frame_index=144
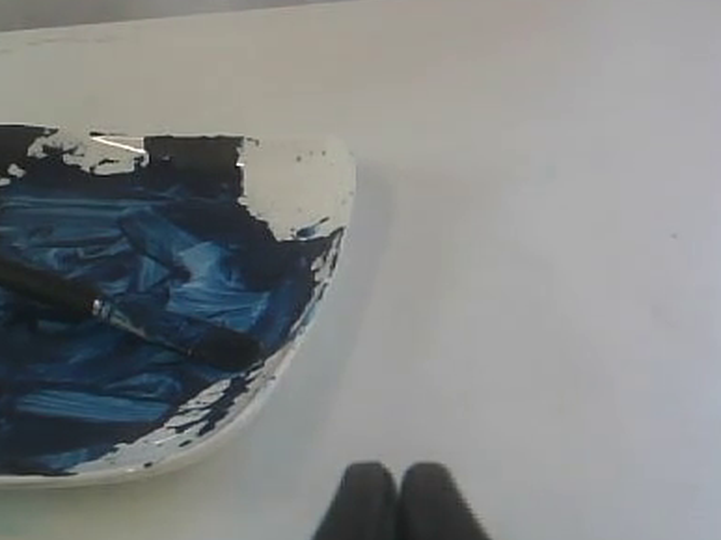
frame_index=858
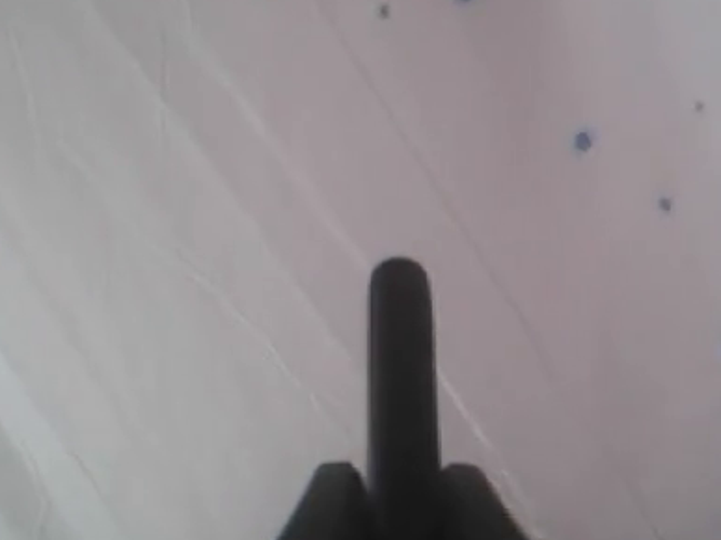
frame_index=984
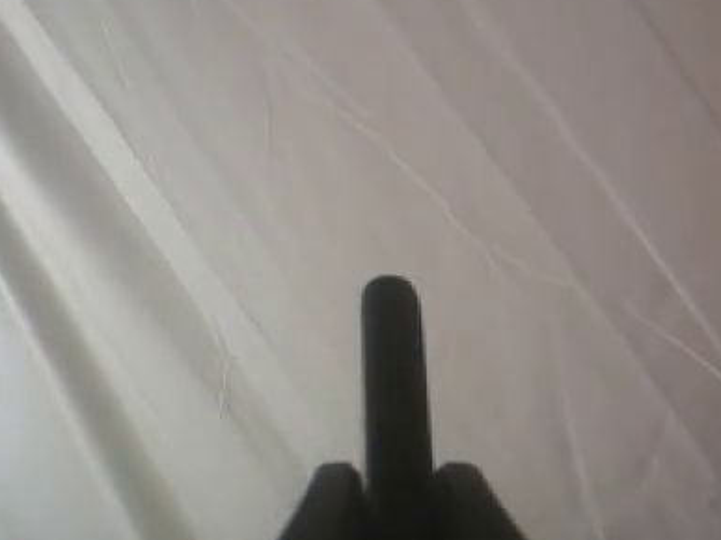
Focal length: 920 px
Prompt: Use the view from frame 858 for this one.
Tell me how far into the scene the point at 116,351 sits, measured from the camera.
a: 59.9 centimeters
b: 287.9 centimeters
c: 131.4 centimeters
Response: a

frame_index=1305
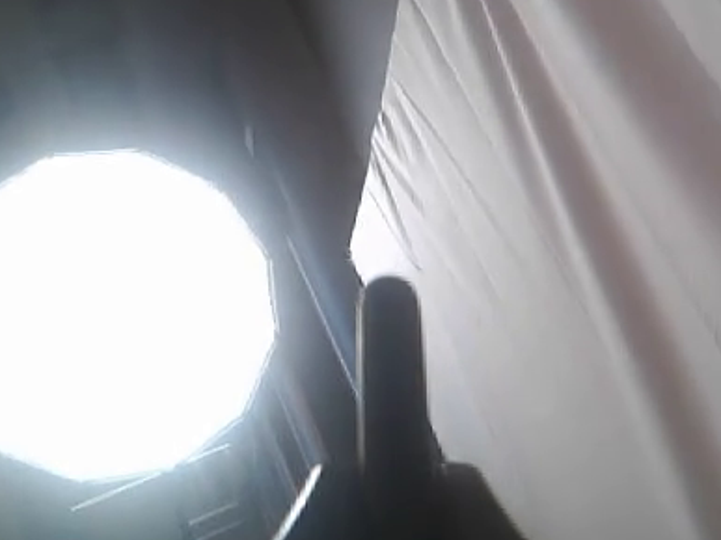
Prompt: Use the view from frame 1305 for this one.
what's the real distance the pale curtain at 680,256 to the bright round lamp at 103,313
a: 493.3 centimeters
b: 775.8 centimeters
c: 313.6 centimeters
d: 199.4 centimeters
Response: d

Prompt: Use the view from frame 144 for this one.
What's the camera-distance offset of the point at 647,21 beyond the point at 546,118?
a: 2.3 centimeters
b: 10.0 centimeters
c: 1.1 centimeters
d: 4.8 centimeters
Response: b

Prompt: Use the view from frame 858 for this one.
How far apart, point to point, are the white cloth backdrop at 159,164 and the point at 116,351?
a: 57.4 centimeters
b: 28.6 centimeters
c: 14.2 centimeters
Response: c

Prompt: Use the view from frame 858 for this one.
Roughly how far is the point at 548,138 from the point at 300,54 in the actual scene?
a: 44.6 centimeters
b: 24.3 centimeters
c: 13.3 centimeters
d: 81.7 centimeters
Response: c

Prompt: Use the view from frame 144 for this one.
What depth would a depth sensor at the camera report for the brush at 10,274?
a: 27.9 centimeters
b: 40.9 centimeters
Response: b

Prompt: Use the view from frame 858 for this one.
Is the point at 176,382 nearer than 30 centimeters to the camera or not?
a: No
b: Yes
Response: a

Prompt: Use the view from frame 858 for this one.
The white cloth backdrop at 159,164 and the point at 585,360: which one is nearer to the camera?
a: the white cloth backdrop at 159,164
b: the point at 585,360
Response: b

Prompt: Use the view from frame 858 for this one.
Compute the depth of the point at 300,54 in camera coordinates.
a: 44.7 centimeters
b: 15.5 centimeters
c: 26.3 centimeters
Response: a

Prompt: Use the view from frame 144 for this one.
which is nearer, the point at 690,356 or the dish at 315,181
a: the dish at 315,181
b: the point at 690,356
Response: b

